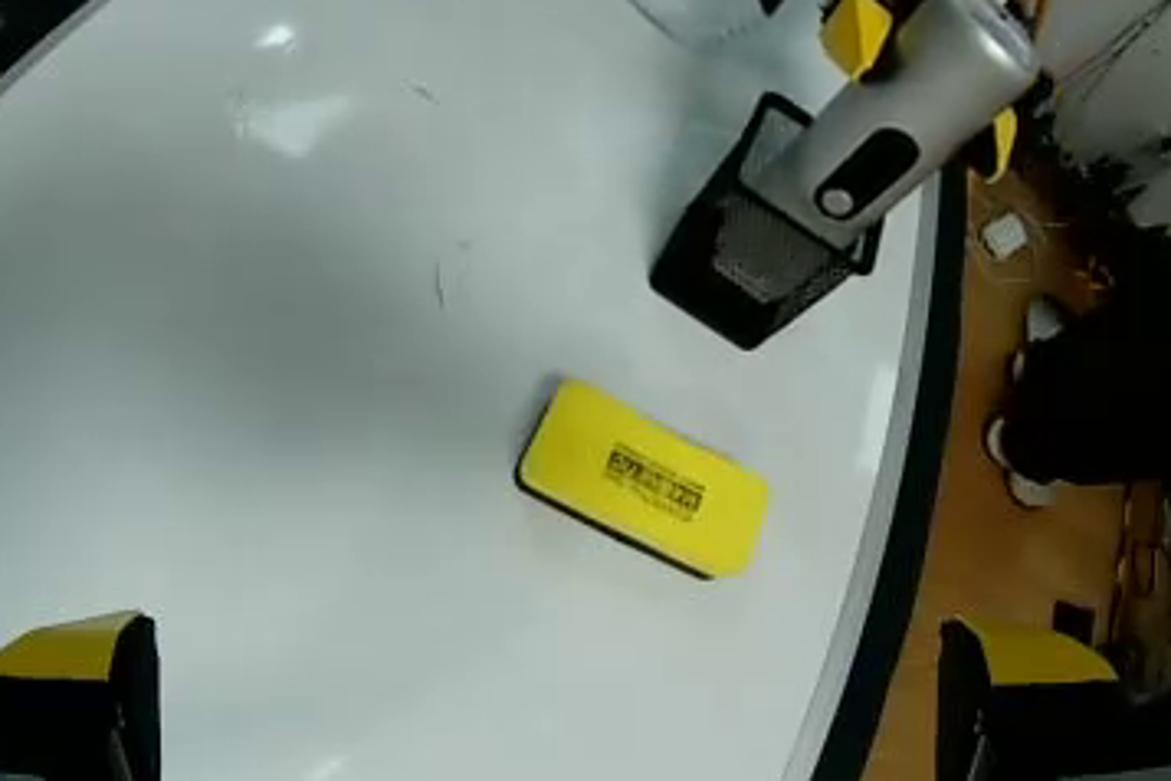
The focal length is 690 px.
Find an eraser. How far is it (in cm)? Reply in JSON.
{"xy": [637, 477], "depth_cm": 29.3}
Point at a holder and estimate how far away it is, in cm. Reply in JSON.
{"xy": [759, 234], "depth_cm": 29.6}
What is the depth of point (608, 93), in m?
0.42
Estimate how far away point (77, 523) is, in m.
0.24
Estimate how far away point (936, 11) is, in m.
0.20
